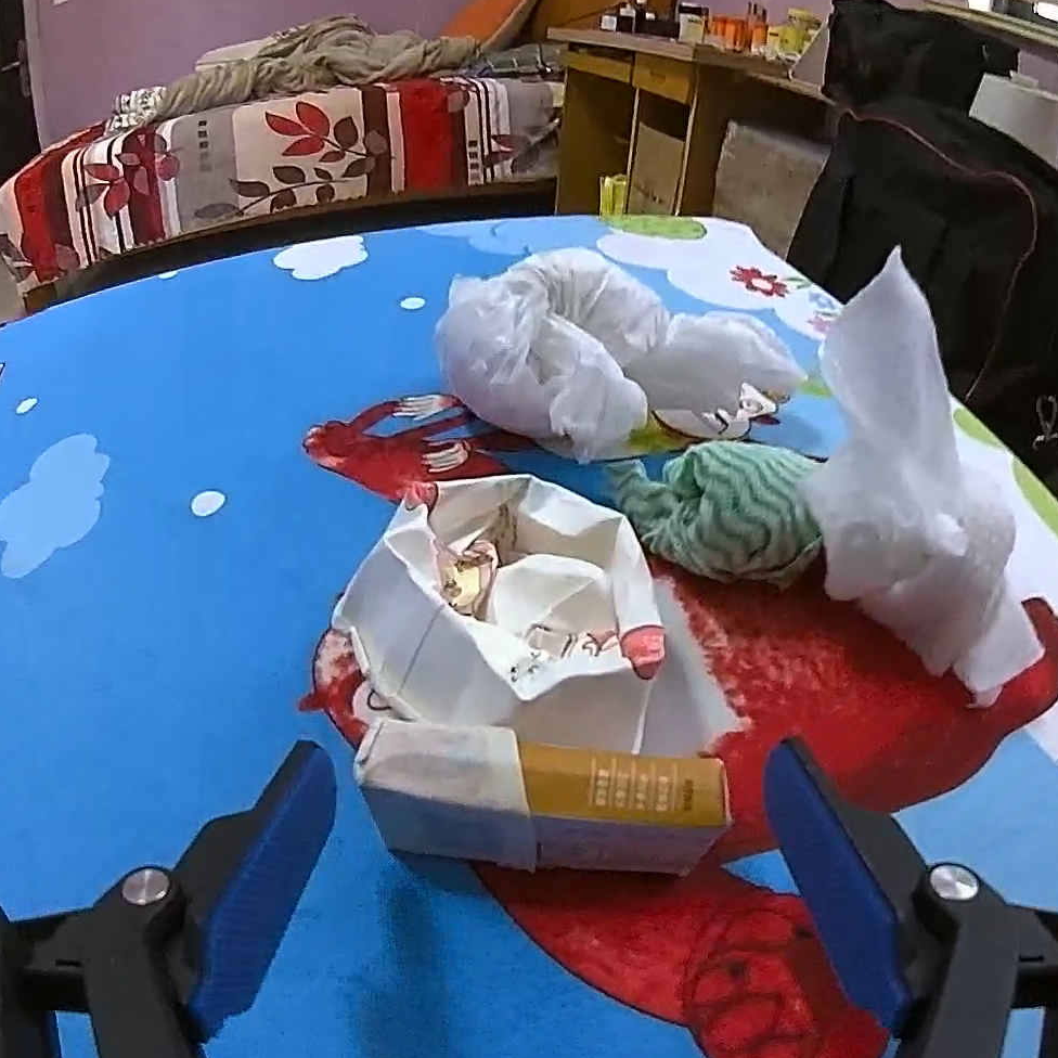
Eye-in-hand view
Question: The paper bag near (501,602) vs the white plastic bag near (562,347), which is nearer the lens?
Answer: the paper bag

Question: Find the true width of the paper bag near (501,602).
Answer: 6.8 cm

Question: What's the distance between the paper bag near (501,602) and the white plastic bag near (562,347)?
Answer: 8.2 cm

